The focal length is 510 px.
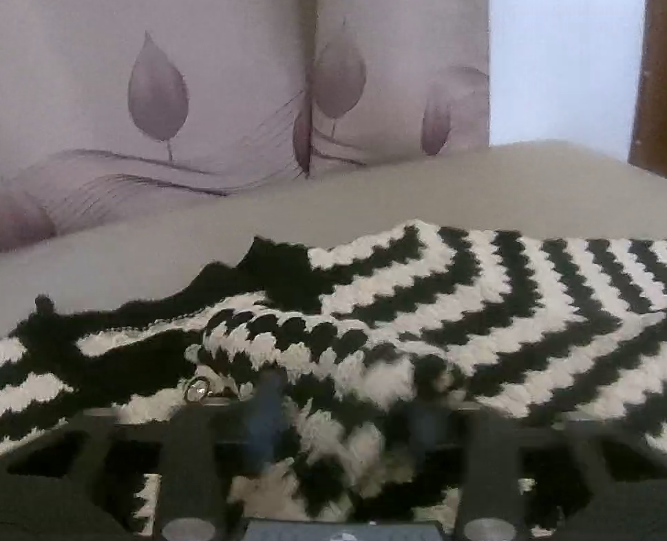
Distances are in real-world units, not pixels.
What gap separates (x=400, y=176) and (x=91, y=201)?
290 mm

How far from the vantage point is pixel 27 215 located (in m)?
0.35

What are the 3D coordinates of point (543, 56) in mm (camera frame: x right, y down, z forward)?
(247, -252, 524)

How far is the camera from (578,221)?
420mm

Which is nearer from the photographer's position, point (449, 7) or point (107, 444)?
point (107, 444)

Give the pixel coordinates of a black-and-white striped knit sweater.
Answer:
(484,311)

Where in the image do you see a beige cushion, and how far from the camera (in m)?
(128, 248), 0.382 m

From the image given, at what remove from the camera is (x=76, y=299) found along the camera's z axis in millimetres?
320

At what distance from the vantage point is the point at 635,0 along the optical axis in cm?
55.7

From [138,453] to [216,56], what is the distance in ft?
1.19

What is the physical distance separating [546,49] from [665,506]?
1.927 ft

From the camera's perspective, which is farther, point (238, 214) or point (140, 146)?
point (238, 214)

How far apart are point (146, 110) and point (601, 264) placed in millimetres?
372

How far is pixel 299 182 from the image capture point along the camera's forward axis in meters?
0.46

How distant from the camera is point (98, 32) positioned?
31.9 centimetres

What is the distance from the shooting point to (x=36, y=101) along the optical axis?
0.31 meters

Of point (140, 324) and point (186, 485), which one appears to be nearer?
point (186, 485)

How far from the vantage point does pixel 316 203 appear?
1.459 ft

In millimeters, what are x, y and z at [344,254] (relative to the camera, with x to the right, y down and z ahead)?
(8, -11, 356)
